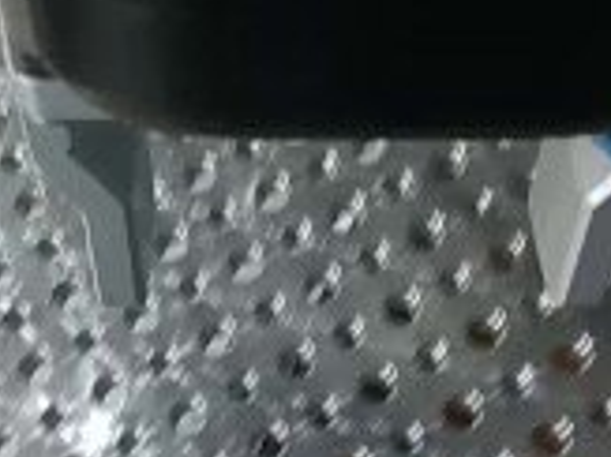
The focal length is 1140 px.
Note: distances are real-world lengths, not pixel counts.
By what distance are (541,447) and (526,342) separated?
2.5 centimetres

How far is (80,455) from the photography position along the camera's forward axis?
0.886 ft

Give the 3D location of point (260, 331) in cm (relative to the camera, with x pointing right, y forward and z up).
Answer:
(-1.1, 27.7, -2.5)

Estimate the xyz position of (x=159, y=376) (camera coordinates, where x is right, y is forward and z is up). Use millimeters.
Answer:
(-36, 276, -36)

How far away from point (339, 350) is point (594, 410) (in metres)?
0.06

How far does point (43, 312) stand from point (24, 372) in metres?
0.02

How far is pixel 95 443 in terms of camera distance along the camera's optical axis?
27.1 centimetres

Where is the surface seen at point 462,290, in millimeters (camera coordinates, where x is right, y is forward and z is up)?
(38, 277, -15)

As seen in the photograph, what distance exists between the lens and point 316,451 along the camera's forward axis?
26.4 cm

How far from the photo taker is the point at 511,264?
28.0 cm

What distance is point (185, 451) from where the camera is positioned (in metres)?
0.27

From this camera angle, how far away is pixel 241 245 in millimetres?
286

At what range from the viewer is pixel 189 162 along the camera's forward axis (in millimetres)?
296

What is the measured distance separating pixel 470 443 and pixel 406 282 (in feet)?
0.14

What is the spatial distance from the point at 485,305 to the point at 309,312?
0.04m

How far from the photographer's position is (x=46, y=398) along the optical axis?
276mm

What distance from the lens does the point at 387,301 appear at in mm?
278

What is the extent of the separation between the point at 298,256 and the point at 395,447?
53 millimetres
